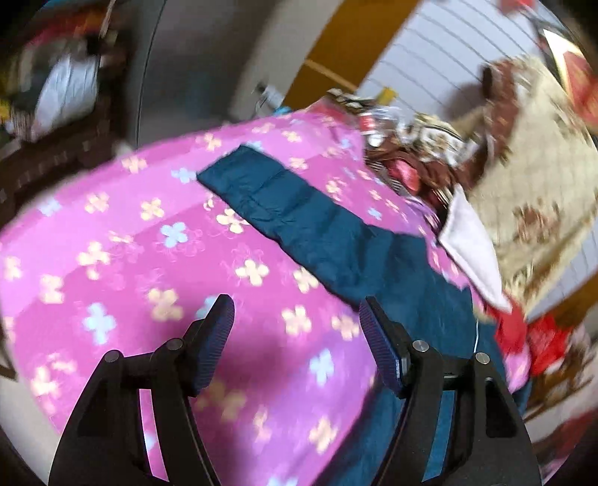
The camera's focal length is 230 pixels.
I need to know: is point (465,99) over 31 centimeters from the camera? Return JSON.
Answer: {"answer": true}
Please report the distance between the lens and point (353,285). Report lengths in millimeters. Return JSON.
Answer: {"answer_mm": 319}
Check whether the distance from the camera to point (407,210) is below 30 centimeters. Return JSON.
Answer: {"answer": false}
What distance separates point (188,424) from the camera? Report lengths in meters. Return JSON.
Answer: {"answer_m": 0.041}
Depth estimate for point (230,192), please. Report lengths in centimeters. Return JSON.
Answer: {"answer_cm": 33.2}
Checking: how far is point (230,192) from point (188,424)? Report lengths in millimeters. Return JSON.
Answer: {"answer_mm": 324}
